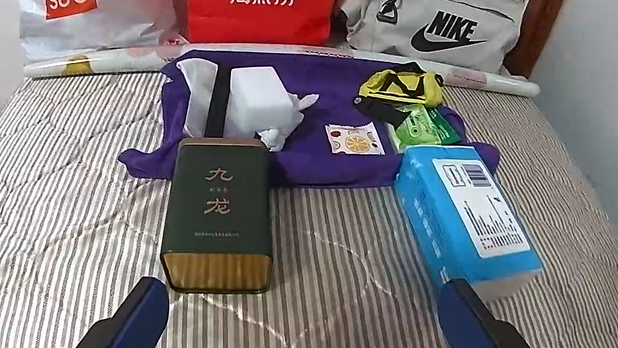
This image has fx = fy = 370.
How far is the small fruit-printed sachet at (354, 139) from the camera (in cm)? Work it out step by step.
Physical size ≈ 6.4 cm
Endpoints: (328, 139), (380, 139)
Size in the image = 380 - 328 = 52 px
Distance = focal length · physical size / size in the image = 370 · 6.4 / 52 = 45.5 cm
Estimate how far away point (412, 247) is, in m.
0.349
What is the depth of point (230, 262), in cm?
25.5
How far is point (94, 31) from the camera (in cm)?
43.3
